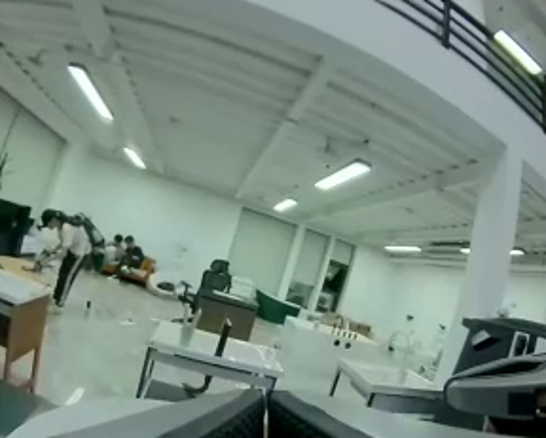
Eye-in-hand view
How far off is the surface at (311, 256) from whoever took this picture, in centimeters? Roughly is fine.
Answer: Around 538 cm
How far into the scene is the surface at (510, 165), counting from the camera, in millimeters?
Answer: Around 1843 mm
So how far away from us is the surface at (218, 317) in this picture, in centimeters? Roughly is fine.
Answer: Around 349 cm
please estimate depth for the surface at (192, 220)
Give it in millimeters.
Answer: Around 5110 mm
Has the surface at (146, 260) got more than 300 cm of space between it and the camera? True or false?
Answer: True
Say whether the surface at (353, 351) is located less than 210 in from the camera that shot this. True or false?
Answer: True
